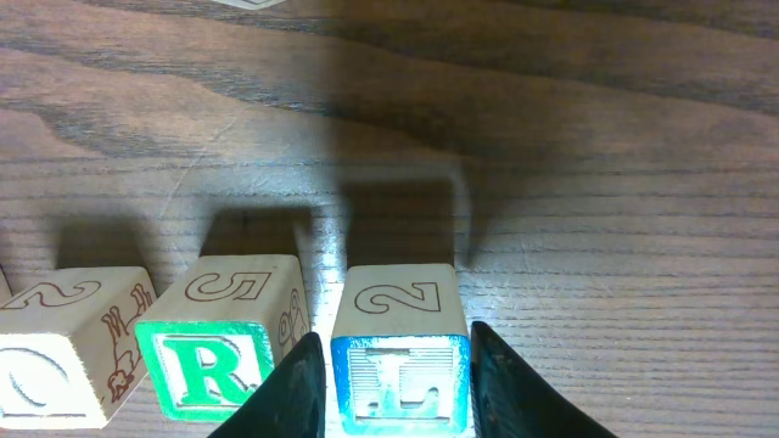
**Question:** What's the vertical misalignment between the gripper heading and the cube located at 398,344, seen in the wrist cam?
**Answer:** 12 mm up.

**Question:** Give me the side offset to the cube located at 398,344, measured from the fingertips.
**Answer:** 3 mm to the right.

